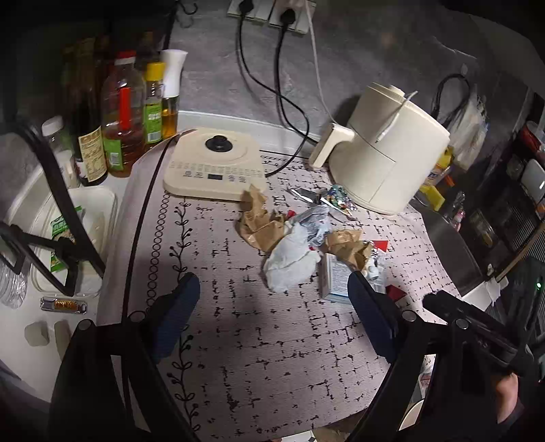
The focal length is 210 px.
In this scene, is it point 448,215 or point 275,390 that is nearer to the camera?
point 275,390

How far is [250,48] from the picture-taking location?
13.53 inches

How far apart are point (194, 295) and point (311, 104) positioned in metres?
0.516

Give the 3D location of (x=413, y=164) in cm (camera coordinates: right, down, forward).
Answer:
(28.1, -10.7, 33.9)

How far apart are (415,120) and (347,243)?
0.260 metres

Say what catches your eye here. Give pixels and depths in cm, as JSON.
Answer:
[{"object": "tissue", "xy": [290, 262], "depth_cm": 25.5}]

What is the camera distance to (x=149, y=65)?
242 mm

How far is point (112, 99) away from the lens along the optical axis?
201 millimetres

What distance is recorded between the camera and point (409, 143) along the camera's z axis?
311 millimetres

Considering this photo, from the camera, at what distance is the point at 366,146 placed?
36.7cm

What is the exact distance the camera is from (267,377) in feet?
0.569

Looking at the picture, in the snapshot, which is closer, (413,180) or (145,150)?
(145,150)

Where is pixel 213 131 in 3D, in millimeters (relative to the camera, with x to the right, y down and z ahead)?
(-133, -197, 435)

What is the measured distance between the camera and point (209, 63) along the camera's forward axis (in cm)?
35.3

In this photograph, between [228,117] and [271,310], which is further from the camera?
[228,117]

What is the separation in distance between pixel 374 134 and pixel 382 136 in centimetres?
4.1

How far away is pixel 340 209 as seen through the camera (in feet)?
1.204

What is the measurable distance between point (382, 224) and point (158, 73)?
548mm
